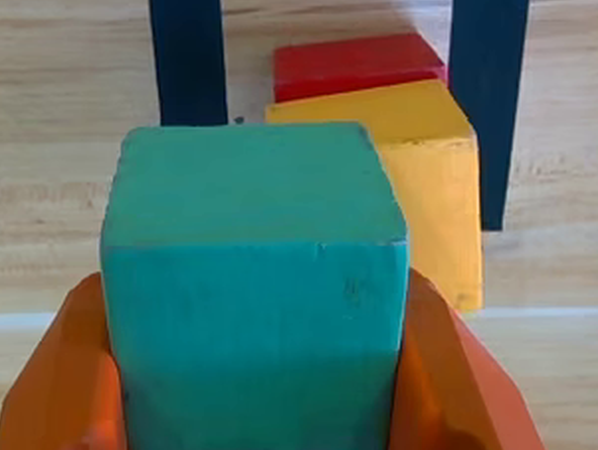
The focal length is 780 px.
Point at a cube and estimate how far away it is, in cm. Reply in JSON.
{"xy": [250, 290], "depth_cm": 10.6}
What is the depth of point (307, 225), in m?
0.105
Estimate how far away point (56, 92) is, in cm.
22.9
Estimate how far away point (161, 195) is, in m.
0.113
